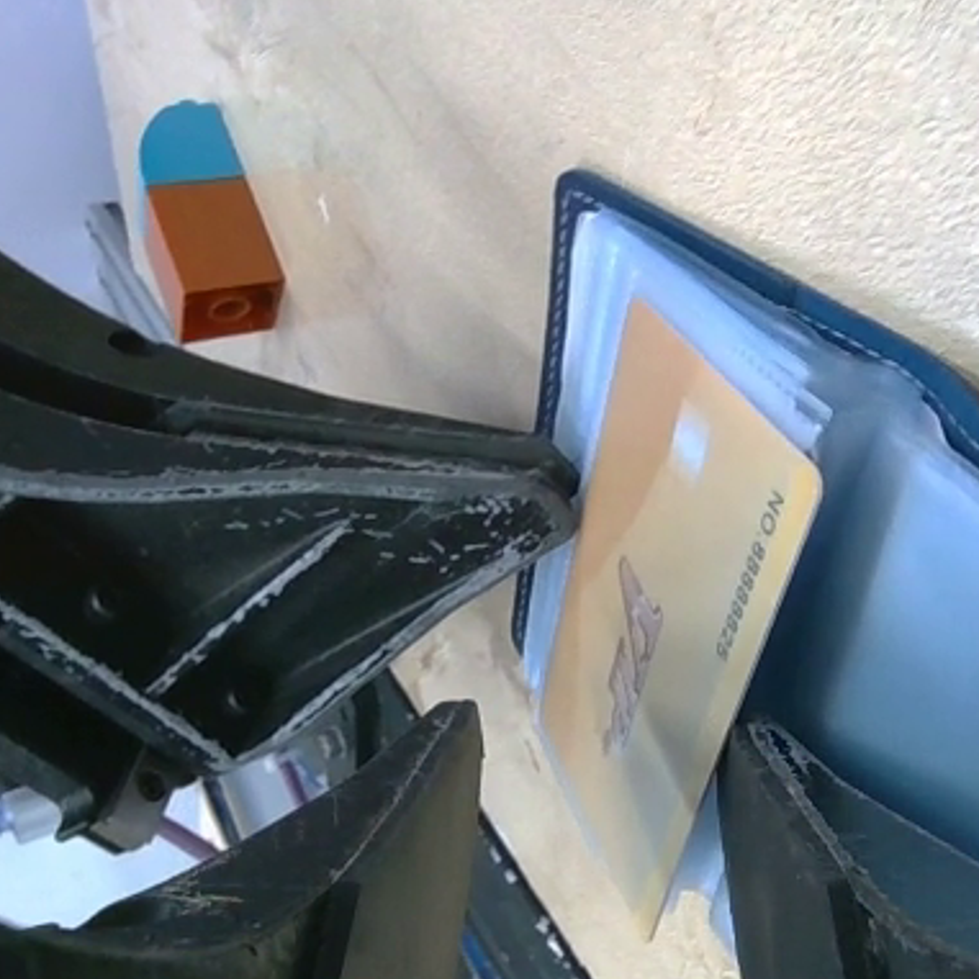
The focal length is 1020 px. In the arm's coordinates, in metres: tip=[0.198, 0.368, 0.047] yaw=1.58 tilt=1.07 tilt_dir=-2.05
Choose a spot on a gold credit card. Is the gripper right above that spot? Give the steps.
Gold credit card: at (702, 497)
Where the gripper would land: (642, 706)
Offset right in the picture ~ 0.009 m
Offset up in the picture ~ 0.036 m
Picture right, in the arm's axes = (cos(yaw), sin(yaw)) = (cos(1.58), sin(1.58)) = (-0.009, 1.000)
Picture up, in the arm's axes = (-sin(yaw), cos(yaw)) = (-1.000, -0.009)
Move = offset right * picture right + offset up * picture up = 0.009 * (-0.009, 1.000) + 0.036 * (-1.000, -0.009) = (-0.036, 0.009) m
Goal = tip + move = (0.198, 0.368) + (-0.036, 0.009) = (0.162, 0.377) m
Length of the move = sqrt((-0.036)**2 + 0.009**2) = 0.037 m
Lined up (within 0.02 m)? 0.037 >= 0.02, so no
